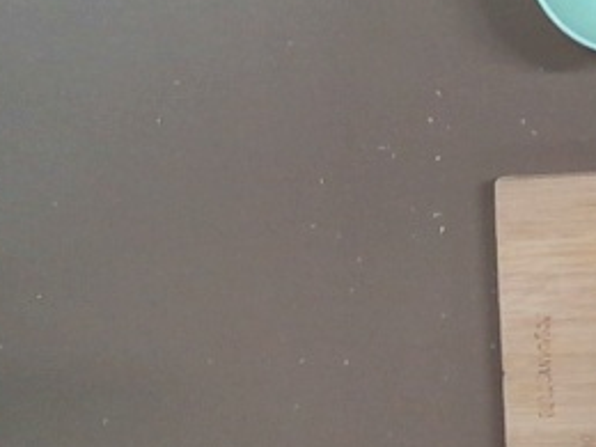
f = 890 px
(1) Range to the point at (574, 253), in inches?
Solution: Its depth is about 20.7 inches.
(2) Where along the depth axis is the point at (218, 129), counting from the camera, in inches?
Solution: About 22.5 inches.
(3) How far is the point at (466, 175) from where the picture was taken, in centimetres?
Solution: I'd say 54.4 centimetres.
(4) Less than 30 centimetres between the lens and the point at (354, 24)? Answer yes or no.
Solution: No
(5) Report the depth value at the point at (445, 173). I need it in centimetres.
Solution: The camera is 54.6 centimetres from the point at (445, 173).
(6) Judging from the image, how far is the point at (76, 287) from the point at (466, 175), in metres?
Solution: Around 0.265 metres, point to point.
